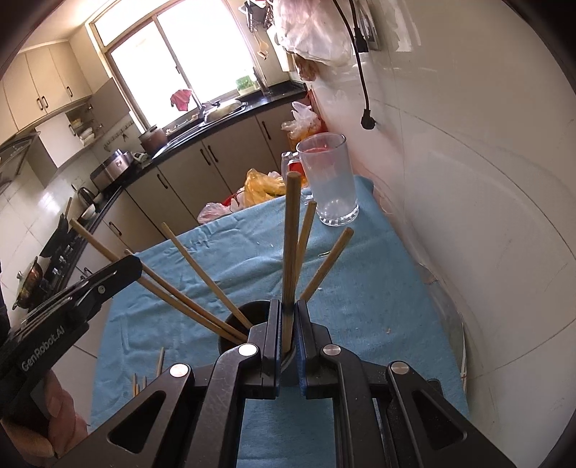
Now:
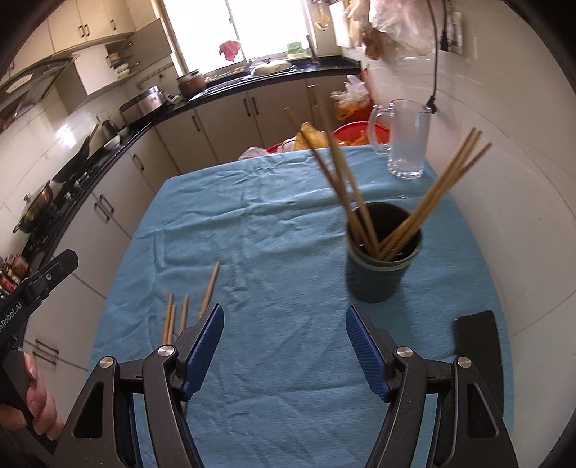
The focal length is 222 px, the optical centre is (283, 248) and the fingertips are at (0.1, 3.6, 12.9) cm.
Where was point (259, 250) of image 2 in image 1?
[191, 336]
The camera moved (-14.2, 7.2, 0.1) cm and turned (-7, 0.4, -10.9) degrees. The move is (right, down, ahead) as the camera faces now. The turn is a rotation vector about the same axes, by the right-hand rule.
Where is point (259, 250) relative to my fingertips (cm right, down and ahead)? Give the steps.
In image 1: (191, 336)
Lens distortion: too large to triangulate
Depth by eye ≈ 34.6 cm
Right of the camera ≈ -3.9 cm
Down from the camera ≈ 0.3 cm
Offset = (right, down, depth) − fingertips = (-3.9, 0.3, 34.6) − (0.1, 3.6, 12.9) = (-4.0, -3.3, 21.7) cm
Between the fingers? no
